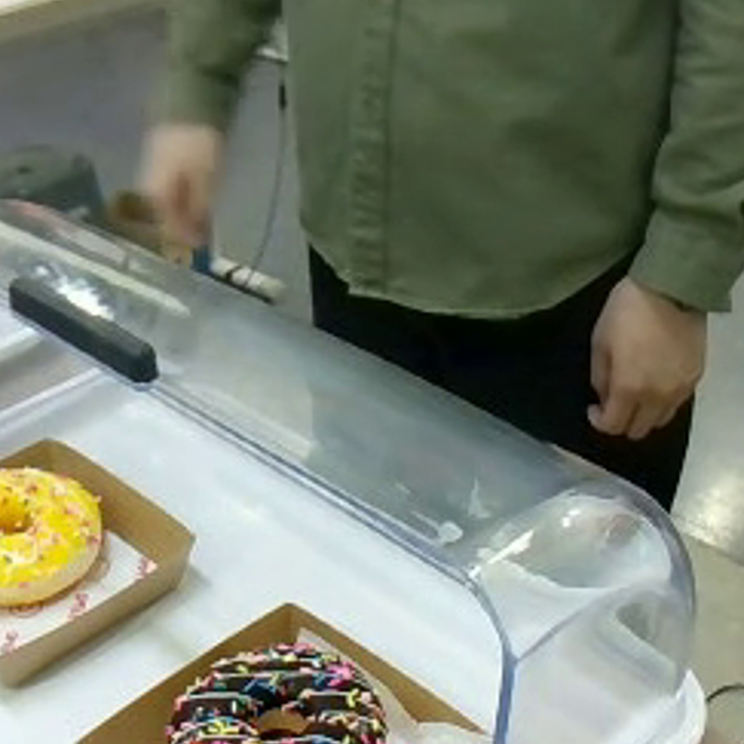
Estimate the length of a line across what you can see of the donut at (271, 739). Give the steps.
True span ≈ 9.0 cm
Edge pixels: (169, 739), (384, 739)
Span in pixels = 384 - 169 = 215 px
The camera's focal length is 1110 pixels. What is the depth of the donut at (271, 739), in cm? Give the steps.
Depth = focal length · true span / span in pixels = 1110 · 9.0 / 215 = 46.5 cm
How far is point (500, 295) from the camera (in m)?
0.789
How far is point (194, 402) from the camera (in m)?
0.387
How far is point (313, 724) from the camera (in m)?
0.459
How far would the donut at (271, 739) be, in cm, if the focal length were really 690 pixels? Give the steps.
Depth = focal length · true span / span in pixels = 690 · 9.0 / 215 = 28.9 cm
